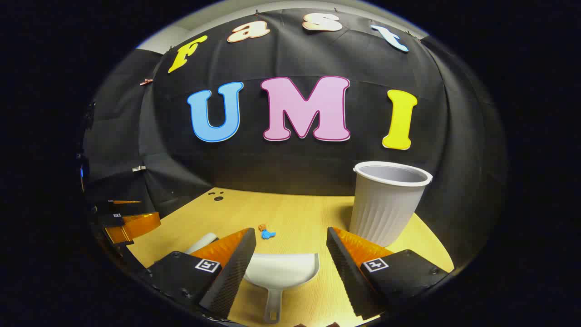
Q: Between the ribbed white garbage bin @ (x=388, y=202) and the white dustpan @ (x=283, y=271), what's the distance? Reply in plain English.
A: approx 30.4 cm
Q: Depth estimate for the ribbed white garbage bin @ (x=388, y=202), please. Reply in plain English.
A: That's 25.3 cm.
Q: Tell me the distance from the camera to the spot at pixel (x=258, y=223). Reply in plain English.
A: Maybe 48.8 cm.
